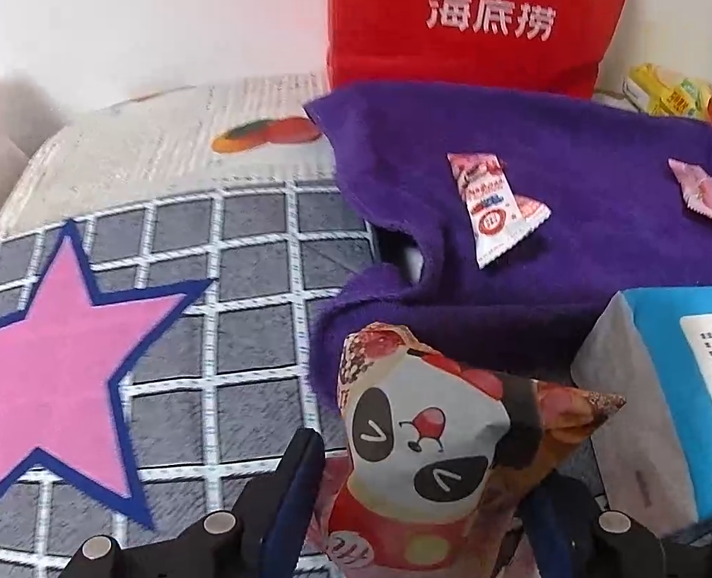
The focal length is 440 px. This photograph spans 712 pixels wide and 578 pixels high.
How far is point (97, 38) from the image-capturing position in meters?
0.312

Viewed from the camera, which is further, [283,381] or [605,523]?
[283,381]

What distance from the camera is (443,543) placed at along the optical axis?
0.256 ft

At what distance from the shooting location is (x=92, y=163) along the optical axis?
295 mm

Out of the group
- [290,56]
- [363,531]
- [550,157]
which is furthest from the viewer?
[290,56]

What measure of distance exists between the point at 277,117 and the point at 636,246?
277 mm

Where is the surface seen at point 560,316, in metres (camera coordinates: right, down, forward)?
(0.079, 0.010, 0.155)

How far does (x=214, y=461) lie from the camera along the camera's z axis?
15.4 centimetres

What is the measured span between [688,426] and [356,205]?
15.8cm

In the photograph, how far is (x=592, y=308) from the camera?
15.6 cm

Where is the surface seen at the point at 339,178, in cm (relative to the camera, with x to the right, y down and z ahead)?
(-0.9, -5.6, 21.6)

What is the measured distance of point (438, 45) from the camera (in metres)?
0.279

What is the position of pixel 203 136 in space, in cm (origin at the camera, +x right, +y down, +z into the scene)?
(-12.1, -12.0, 31.0)

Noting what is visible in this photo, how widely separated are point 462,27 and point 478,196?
159 millimetres

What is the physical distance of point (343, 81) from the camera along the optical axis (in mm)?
299

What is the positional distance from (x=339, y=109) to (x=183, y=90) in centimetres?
20.6

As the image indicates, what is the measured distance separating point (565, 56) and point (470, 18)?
8.7cm

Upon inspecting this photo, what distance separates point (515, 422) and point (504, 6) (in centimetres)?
29.9

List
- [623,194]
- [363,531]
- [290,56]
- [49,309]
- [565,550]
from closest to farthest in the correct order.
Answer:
1. [565,550]
2. [363,531]
3. [49,309]
4. [623,194]
5. [290,56]

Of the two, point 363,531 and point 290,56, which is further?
point 290,56

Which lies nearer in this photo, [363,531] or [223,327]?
[363,531]

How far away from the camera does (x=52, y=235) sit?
233mm

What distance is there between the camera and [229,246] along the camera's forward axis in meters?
0.224
